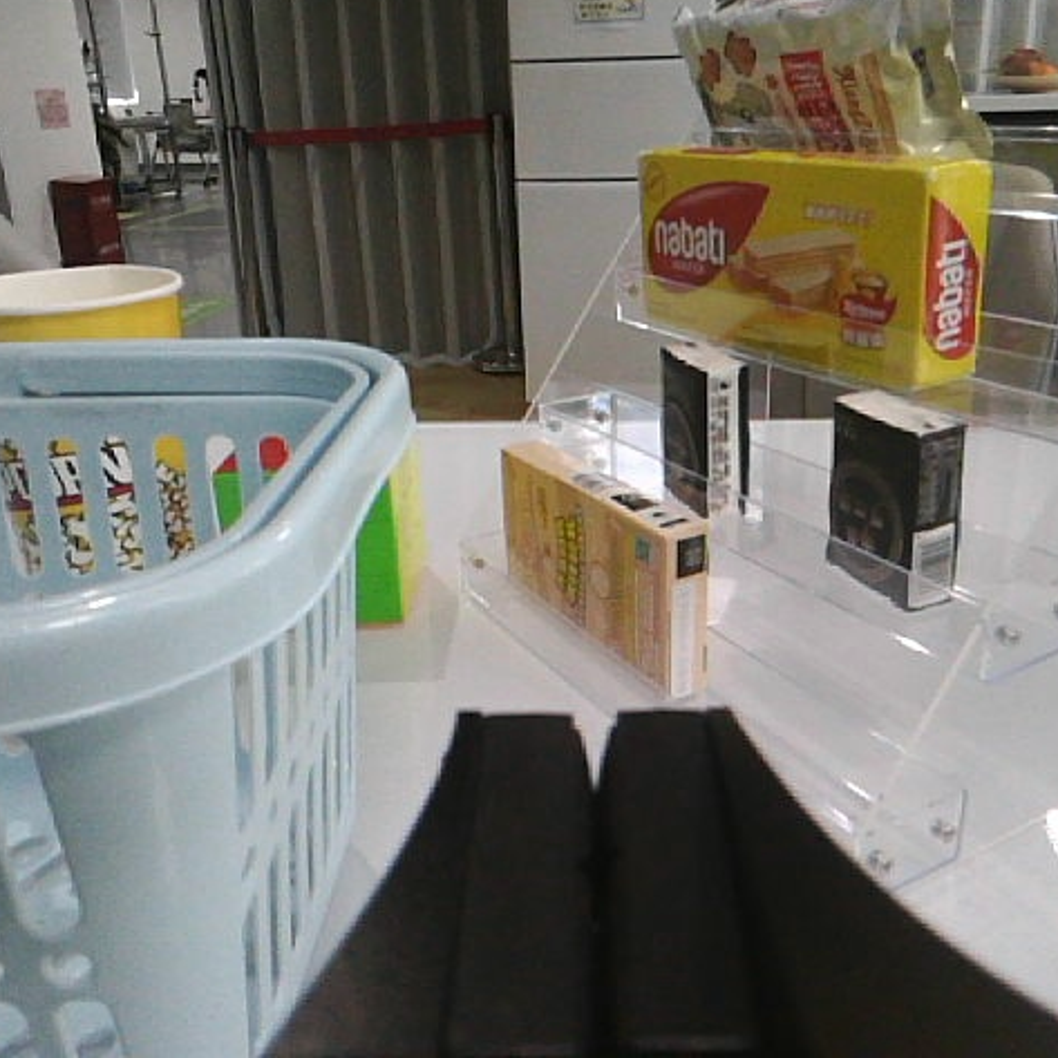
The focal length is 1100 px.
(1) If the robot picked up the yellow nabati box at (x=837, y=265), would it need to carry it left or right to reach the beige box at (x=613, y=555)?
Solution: left
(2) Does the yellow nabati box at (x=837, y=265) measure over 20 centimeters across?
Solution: No
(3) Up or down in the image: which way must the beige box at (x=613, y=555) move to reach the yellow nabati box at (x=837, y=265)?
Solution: up
